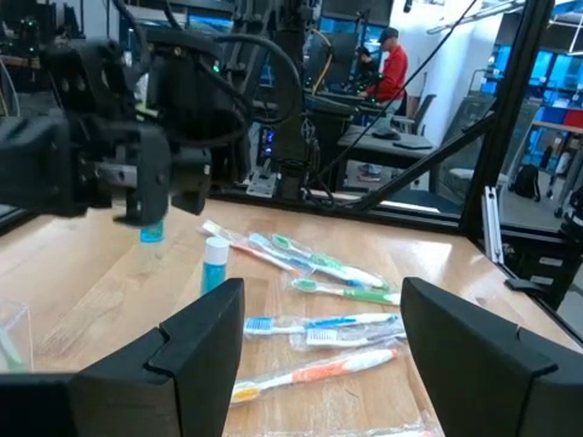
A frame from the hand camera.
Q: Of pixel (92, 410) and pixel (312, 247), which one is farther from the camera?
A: Pixel (312, 247)
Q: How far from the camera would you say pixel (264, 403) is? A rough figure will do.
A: 307 mm
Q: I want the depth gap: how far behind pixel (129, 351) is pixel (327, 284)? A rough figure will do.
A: 435 mm
